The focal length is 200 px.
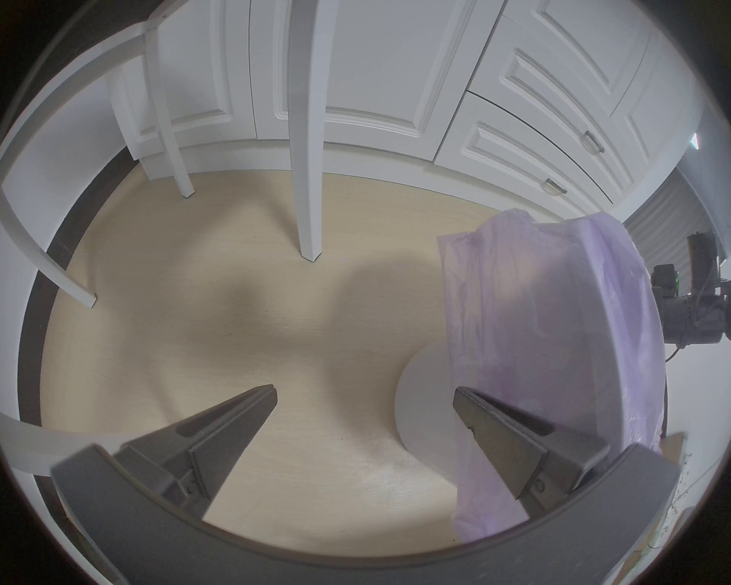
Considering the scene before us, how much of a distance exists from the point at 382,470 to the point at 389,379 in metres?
0.123

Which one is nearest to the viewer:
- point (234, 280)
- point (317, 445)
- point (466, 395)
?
point (466, 395)

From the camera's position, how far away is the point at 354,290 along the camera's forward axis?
30.8cm

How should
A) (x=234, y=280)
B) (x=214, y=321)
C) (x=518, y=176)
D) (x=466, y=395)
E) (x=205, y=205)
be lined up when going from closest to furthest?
1. (x=466, y=395)
2. (x=214, y=321)
3. (x=234, y=280)
4. (x=205, y=205)
5. (x=518, y=176)

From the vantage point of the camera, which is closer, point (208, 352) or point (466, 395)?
point (466, 395)

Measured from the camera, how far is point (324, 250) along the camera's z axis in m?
0.331

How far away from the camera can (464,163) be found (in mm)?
391

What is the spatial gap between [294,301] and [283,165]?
0.358 m

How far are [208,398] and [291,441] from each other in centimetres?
12.2

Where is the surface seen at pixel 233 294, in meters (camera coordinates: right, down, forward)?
(-0.197, 0.002, 0.266)

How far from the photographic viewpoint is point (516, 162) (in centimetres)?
36.2

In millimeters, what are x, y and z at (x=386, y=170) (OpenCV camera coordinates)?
(53, -300, 433)

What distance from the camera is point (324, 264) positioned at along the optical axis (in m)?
0.319

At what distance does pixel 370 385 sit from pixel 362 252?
218 mm

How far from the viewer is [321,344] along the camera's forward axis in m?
0.261

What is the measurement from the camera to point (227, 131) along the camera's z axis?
298 mm

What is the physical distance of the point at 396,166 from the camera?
16.60 inches

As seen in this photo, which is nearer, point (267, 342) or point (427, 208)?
point (267, 342)

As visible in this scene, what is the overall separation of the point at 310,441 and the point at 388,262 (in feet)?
0.972

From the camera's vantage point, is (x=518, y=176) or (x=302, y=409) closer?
(x=302, y=409)

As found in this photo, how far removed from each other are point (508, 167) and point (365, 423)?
0.631 m

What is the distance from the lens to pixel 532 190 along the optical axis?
42.5 cm

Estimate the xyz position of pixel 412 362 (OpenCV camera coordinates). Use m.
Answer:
(0.070, 0.099, 0.272)
